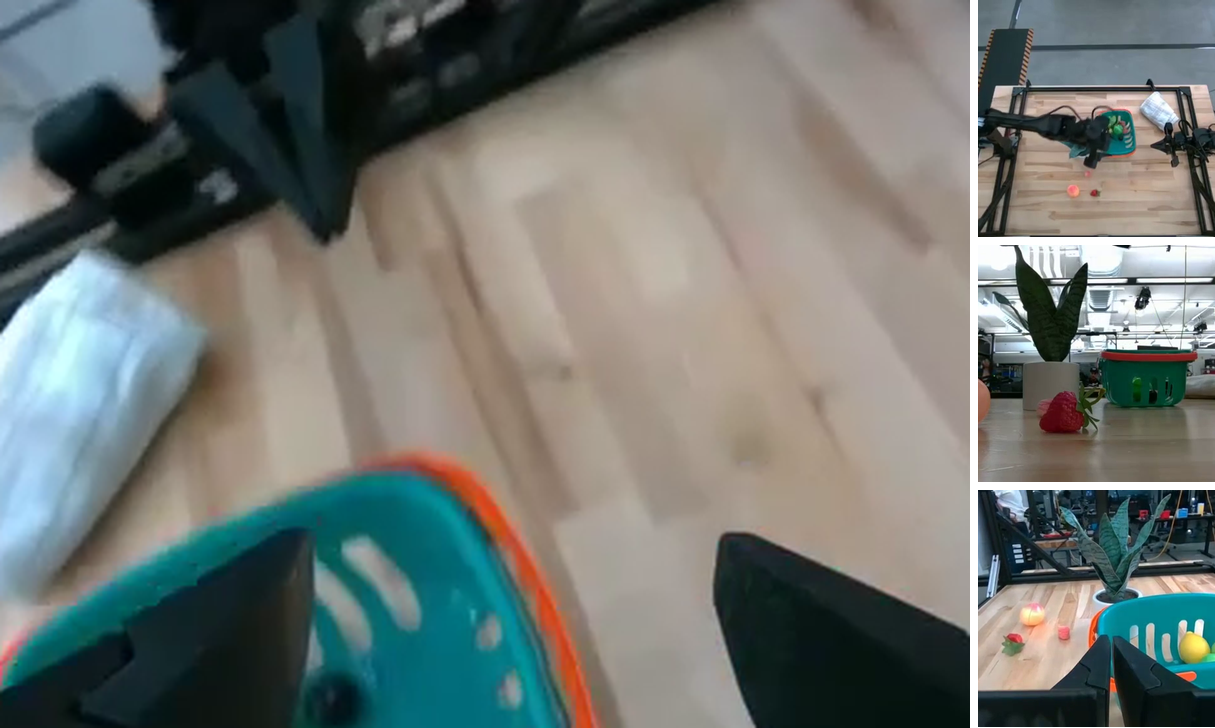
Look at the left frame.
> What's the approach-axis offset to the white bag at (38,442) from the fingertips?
approx. 317 millimeters
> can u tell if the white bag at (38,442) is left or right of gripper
left
